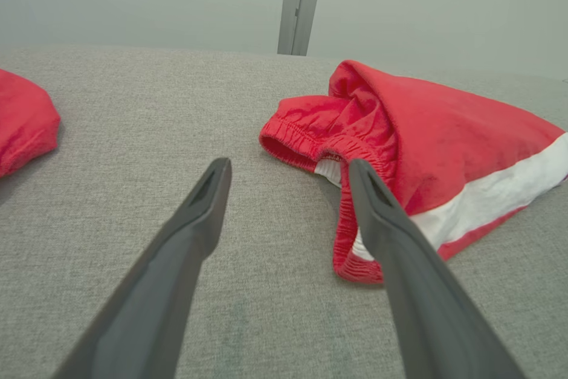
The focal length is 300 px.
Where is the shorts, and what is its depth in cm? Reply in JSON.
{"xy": [439, 137], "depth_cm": 17.8}
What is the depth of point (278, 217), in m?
0.193
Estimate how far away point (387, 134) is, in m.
0.184
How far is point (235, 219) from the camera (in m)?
0.187
